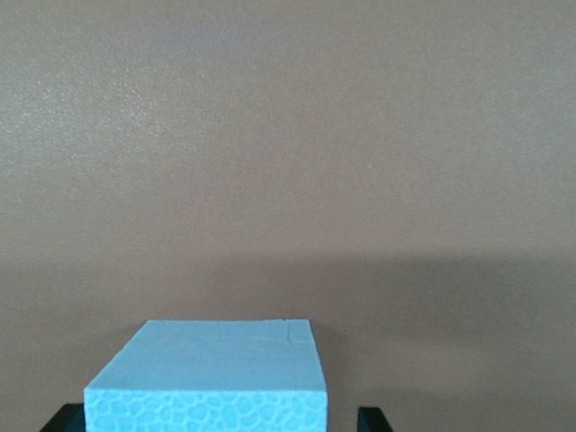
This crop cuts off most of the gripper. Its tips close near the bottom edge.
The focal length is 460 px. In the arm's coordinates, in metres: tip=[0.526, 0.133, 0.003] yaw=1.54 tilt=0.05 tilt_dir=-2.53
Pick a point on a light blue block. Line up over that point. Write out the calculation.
Light blue block: pixel (208, 413)
Spot straight below the gripper: (227, 417)
Error right in the image ≈ -0.001 m
Error up in the image ≈ 0.024 m
Image right, in the arm's axes = (cos(yaw), sin(yaw)) = (cos(1.54), sin(1.54)) = (0.031, 1.000)
Image up, in the arm's axes = (-sin(yaw), cos(yaw)) = (-1.000, 0.031)
Move = error right × image right + error up × image up = -0.001 × (0.031, 1.000) + 0.024 × (-1.000, 0.031) = (-0.024, 0.000) m
Goal = tip + move = (0.526, 0.133) + (-0.024, 0.000) = (0.502, 0.133) m
Distance to move = √((-0.024)² + 0.000²) = 0.024 m
Lined up already (within 0.02 m)? 0.024 ≥ 0.02, so no
